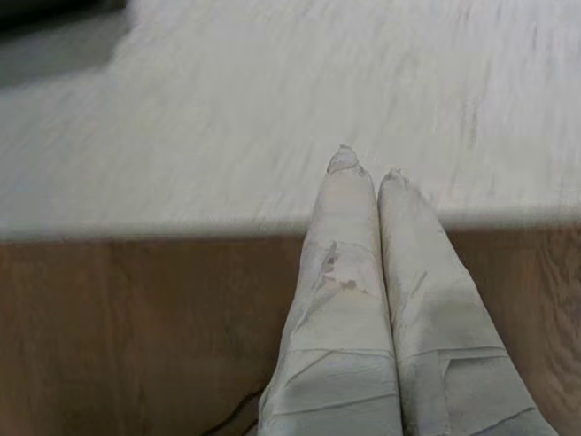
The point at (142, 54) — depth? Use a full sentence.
The point at (142, 54) has a depth from the camera of 263 mm.

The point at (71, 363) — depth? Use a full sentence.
The point at (71, 363) has a depth from the camera of 1385 mm.

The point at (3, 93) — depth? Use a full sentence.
The point at (3, 93) has a depth from the camera of 306 mm.

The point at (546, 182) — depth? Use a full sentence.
The point at (546, 182) has a depth from the camera of 189 mm.

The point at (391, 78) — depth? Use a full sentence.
The point at (391, 78) has a depth from the camera of 210 mm.

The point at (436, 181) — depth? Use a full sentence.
The point at (436, 181) has a depth from the camera of 206 mm.

